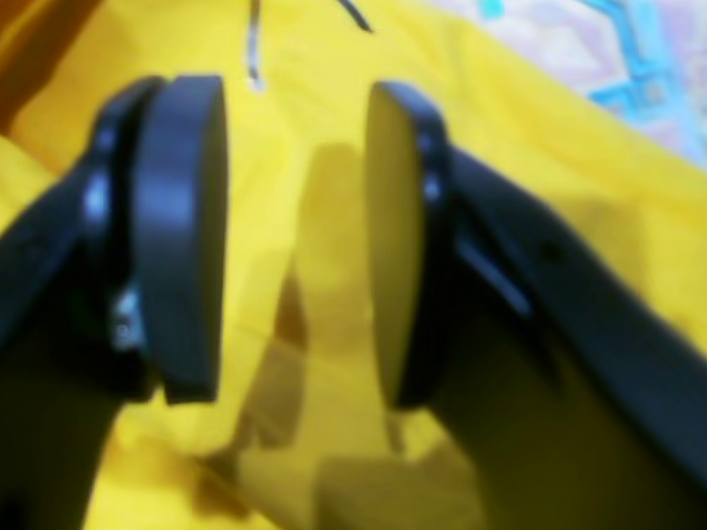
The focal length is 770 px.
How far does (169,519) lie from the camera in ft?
0.687

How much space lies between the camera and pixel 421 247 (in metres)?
0.090

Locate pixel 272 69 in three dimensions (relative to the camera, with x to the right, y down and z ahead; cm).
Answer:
(-2.3, -5.6, 21.4)

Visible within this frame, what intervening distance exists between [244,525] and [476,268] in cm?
14.9

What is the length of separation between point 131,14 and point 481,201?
160mm

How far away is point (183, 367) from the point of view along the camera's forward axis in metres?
0.094

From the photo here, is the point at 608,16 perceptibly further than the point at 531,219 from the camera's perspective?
Yes

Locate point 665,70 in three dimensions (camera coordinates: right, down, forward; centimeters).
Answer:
(8.9, -5.6, 22.2)

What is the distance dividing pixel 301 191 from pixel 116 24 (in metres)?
0.074

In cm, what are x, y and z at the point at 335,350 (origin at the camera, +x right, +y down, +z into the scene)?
(-0.6, 2.3, 21.1)

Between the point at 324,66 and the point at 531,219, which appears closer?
the point at 531,219

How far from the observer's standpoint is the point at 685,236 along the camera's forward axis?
214mm

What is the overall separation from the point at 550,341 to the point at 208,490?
0.515ft

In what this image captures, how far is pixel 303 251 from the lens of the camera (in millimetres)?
212

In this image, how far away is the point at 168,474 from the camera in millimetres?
209

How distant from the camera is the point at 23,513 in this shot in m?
0.075

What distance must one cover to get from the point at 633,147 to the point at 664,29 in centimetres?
3.7

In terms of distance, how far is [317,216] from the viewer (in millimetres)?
212

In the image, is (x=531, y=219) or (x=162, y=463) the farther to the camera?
(x=162, y=463)

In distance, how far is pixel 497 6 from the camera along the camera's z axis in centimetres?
22.0
